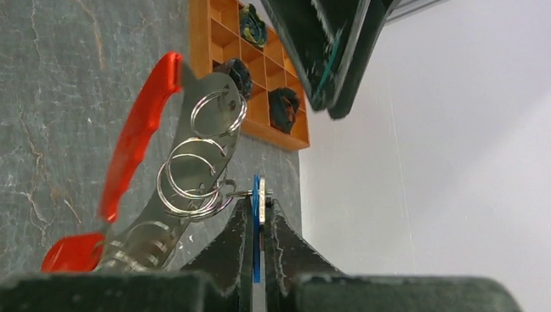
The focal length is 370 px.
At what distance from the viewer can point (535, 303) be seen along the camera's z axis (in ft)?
2.028

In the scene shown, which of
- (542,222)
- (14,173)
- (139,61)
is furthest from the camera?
(542,222)

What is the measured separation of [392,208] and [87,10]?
664 mm

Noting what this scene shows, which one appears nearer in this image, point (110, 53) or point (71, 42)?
point (71, 42)

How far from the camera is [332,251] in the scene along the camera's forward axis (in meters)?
0.834

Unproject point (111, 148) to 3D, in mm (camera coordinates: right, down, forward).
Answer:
(-218, -10, 481)

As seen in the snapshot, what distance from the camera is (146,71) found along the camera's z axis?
0.563m

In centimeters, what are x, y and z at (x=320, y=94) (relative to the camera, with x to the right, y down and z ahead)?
(2.4, -3.3, 19.9)

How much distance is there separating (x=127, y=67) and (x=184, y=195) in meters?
0.463

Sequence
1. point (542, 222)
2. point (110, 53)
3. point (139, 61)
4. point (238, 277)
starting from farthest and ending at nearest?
point (542, 222)
point (139, 61)
point (110, 53)
point (238, 277)

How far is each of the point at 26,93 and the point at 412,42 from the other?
785 mm

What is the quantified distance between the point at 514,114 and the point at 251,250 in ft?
2.574

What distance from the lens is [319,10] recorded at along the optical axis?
19.4cm

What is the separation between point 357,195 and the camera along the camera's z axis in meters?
0.839

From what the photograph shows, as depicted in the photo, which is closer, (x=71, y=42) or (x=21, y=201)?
(x=21, y=201)

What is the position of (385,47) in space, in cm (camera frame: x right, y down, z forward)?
(26.6, -26.4, 90.5)

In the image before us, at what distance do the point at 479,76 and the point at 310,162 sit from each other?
1.342 ft

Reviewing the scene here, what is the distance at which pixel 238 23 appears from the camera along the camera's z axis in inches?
28.70

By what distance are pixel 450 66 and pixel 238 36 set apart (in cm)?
46.2

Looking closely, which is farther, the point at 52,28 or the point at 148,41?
the point at 148,41

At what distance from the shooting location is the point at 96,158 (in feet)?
1.504

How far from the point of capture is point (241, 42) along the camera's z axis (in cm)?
72.8

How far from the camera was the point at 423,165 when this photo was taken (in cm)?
78.2
